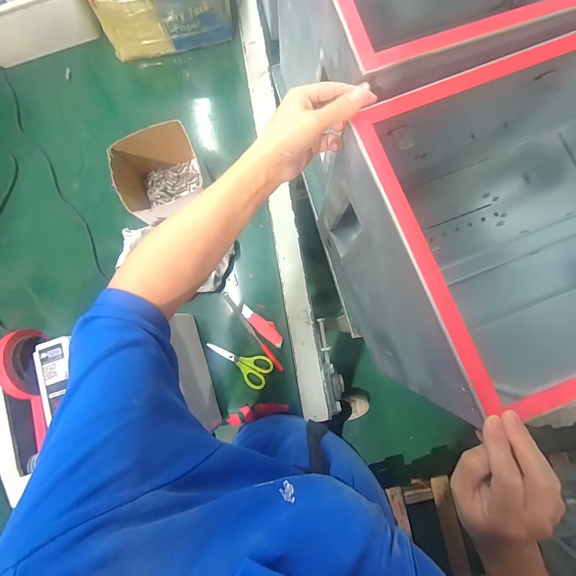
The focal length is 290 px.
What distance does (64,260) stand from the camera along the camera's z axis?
580mm

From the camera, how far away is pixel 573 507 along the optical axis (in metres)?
0.93

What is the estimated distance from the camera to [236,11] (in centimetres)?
63.6

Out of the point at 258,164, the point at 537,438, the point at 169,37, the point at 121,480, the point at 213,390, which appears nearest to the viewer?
the point at 121,480

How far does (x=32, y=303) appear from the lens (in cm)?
56.8

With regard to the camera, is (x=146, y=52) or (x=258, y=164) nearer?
(x=258, y=164)

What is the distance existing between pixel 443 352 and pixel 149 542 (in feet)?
0.83

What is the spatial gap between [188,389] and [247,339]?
0.436 feet

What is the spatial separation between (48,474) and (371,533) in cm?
23.8

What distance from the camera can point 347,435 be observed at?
121.0 centimetres

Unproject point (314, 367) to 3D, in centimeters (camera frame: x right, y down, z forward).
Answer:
(4.8, 14.4, 54.2)

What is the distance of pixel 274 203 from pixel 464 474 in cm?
48.6

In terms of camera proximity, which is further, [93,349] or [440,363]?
[440,363]

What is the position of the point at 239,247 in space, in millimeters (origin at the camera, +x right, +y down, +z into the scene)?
(-94, -80, 576)

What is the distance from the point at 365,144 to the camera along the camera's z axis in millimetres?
268

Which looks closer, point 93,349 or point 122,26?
point 93,349

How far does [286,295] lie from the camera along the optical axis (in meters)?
0.56

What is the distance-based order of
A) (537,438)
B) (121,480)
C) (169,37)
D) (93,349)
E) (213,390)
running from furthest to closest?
(537,438), (169,37), (213,390), (93,349), (121,480)

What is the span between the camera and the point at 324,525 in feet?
0.74

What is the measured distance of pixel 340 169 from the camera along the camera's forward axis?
1.122 feet

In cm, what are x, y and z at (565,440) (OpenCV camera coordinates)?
(109.8, 60.1, 118.6)

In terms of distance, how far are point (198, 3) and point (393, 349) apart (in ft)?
2.32

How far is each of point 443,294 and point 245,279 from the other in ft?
1.26
